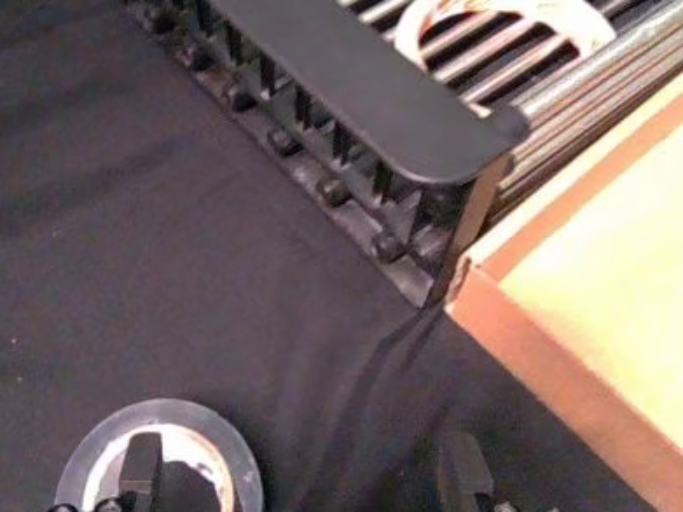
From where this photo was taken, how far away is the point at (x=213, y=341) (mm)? ~242 millimeters
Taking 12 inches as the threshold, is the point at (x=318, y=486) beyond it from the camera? no
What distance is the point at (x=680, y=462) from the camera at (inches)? ~7.8 inches
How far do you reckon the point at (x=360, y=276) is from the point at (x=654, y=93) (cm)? ~12.8 centimeters
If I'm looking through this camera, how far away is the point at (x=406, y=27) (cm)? ~29.2 centimeters
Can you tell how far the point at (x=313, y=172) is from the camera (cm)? ~27.6 centimeters
